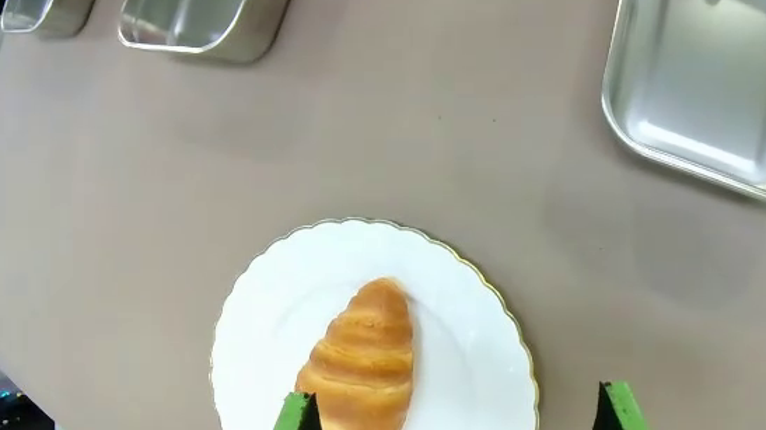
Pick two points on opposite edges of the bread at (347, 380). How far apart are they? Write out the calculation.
Actual size: about 6.5 cm
Edges: (308, 359), (406, 414)
Apparent size = sqrt((406 - 308)^2 + (414 - 359)^2) = 112 px
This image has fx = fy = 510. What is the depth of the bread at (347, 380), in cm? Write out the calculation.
Depth = focal length * actual size / apparent size = 510 * 6.5 / 112 = 29.6 cm
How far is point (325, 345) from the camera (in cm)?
28.6
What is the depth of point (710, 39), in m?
0.243
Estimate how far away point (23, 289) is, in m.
0.420
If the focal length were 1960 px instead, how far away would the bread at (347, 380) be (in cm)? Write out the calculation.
Depth = focal length * actual size / apparent size = 1960 * 6.5 / 112 = 113.8 cm
